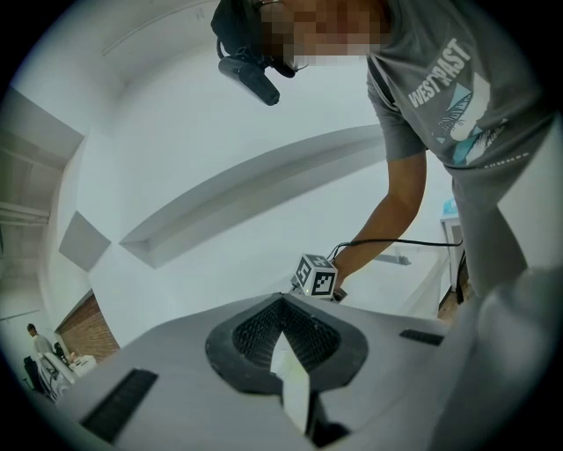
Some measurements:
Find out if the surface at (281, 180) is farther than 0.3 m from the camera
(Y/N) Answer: Y
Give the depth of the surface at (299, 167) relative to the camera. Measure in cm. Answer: Looks like 58.1 cm.
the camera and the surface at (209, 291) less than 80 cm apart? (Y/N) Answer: Y
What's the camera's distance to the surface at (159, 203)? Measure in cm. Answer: Maybe 35.9 cm.
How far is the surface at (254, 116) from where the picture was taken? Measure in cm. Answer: That's 38.8 cm.
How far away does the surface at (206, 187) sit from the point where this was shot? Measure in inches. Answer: The surface at (206, 187) sits about 16.4 in away.
